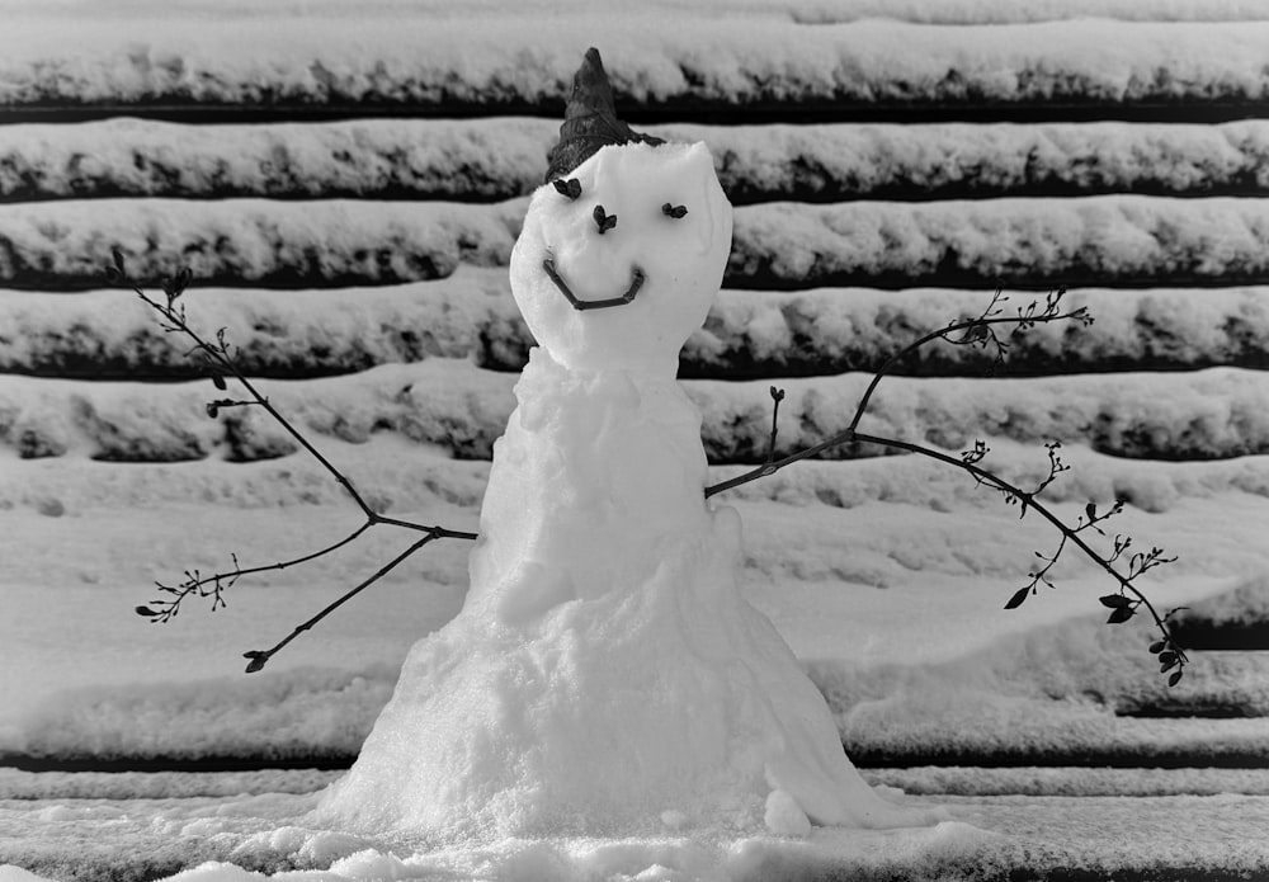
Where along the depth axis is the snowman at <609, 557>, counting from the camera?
Around 0.82 meters

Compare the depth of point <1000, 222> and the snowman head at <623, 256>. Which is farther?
Point <1000, 222>

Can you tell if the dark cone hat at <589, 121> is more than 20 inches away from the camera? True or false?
True

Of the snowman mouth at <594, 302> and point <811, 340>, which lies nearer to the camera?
The snowman mouth at <594, 302>

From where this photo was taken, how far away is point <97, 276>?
Around 1.12 meters

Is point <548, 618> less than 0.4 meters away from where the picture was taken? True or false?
False

